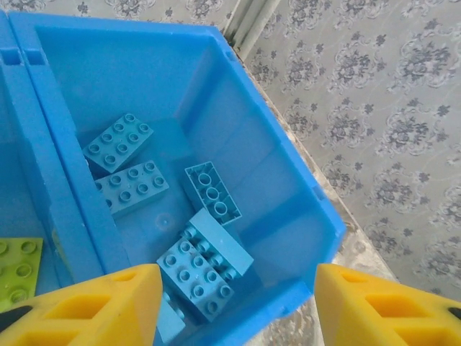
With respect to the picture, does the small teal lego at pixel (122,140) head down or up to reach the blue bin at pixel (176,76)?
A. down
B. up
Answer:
B. up
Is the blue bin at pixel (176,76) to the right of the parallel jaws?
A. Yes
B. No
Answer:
B. No
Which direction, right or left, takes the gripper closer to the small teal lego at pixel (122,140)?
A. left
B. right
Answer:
A. left
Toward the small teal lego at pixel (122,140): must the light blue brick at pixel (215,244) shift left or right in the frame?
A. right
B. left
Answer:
B. left
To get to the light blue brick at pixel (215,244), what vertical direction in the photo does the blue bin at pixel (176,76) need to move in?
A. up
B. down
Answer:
B. down
